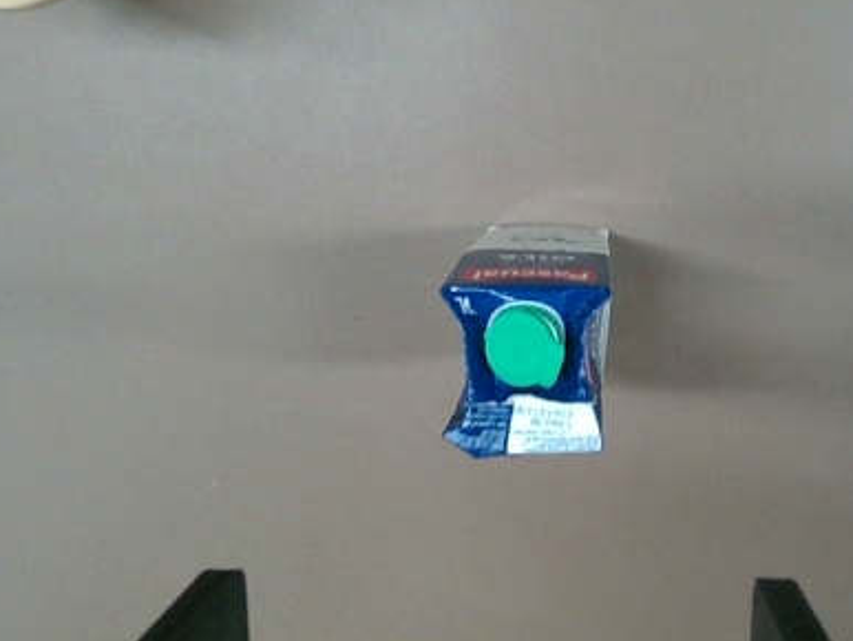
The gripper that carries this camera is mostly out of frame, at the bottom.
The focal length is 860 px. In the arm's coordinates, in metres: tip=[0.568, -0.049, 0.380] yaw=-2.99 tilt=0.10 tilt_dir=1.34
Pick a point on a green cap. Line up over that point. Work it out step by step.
Green cap: at (527, 337)
Spot straight below the gripper: (545, 376)
Offset right in the picture ≈ -0.007 m
Offset up in the picture ≈ 0.016 m
Picture right, in the arm's axes = (cos(yaw), sin(yaw)) = (cos(-2.99), sin(-2.99)) = (-0.989, -0.151)
Picture up, in the arm's axes = (-sin(yaw), cos(yaw)) = (0.151, -0.989)
Move = offset right * picture right + offset up * picture up = -0.007 * (-0.989, -0.151) + 0.016 * (0.151, -0.989) = (0.009, -0.015) m
New position = tip + move = (0.568, -0.049) + (0.009, -0.015) = (0.577, -0.064) m
Distance to move = sqrt(0.009^2 + (-0.015)^2) = 0.017 m
Lined up before moving (within 0.02 m)? 0.017 < 0.02, so yes
